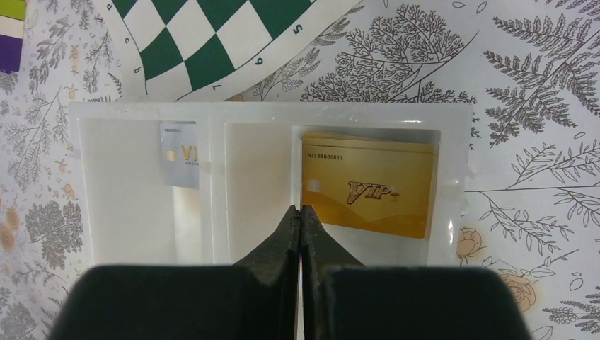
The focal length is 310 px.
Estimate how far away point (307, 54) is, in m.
0.214
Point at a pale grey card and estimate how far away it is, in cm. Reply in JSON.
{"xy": [177, 132], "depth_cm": 25.3}
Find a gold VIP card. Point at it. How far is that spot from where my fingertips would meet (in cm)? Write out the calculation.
Where the fingertips would meet: pixel (301, 211), depth ≈ 14.9 cm
Gold VIP card: pixel (365, 173), depth ≈ 19.7 cm
Forward = object depth - fingertip depth = 19.7 - 14.9 = 4.8 cm
Right of the fingertips ≈ 4.1 cm
Down from the fingertips ≈ -1.8 cm
Total distance = √(forward² + right² + down²) = √(4.8² + 4.1² + (-1.8)²) = 6.6 cm
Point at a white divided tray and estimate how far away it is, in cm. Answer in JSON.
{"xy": [157, 223], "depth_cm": 26.9}
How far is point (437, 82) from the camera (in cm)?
18.5
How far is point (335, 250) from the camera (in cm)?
8.8
